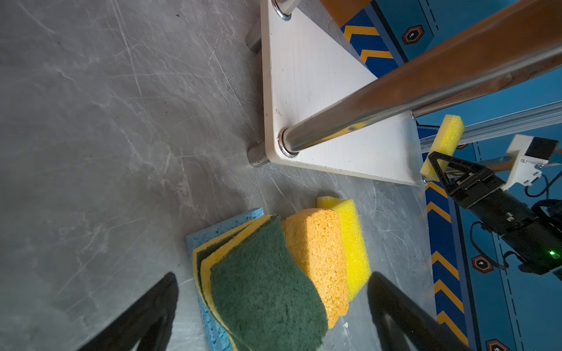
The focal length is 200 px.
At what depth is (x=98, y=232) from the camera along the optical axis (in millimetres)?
151

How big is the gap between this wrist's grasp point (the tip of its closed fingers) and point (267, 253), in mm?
54

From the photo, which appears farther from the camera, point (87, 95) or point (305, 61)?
point (305, 61)

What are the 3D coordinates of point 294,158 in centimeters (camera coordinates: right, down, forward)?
(2.1, -1.3, 20.5)

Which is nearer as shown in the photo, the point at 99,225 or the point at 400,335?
the point at 400,335

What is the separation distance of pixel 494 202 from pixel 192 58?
19.70 inches

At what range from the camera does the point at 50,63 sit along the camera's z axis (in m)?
0.15

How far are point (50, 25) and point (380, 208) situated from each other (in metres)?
0.55

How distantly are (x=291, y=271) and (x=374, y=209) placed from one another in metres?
0.35

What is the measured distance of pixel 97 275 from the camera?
146mm

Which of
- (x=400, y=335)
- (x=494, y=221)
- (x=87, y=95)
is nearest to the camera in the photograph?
(x=400, y=335)

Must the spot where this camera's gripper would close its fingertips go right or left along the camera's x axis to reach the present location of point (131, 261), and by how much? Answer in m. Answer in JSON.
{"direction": "left", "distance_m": 0.115}

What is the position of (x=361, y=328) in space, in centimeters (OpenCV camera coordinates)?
(15.1, 25.1, 33.7)

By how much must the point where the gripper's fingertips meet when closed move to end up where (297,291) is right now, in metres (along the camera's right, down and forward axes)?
(0.020, 0.039, 0.065)

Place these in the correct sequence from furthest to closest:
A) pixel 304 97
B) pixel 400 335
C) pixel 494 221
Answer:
1. pixel 494 221
2. pixel 304 97
3. pixel 400 335

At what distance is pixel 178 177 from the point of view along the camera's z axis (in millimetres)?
193

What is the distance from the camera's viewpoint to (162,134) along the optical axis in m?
0.19

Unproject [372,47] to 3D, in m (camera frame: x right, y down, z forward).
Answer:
(0.269, -0.318, 0.537)

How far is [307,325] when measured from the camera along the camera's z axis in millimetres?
161

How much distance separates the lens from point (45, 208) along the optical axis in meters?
0.14

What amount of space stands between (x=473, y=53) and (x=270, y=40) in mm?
175

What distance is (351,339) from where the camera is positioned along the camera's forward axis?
12.42 inches

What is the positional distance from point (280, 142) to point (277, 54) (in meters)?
0.10

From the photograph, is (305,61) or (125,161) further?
(305,61)

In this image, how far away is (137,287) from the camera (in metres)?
0.16

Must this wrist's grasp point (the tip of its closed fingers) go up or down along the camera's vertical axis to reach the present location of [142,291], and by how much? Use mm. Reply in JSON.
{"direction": "down", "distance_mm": 41}
